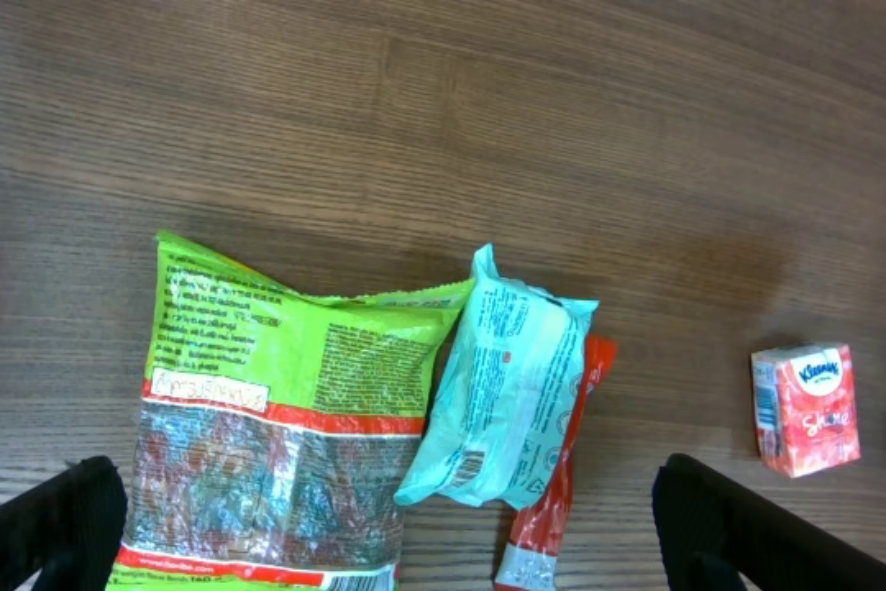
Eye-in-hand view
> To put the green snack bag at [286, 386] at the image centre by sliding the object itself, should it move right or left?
right
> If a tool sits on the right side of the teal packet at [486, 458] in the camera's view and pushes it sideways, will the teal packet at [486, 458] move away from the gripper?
no
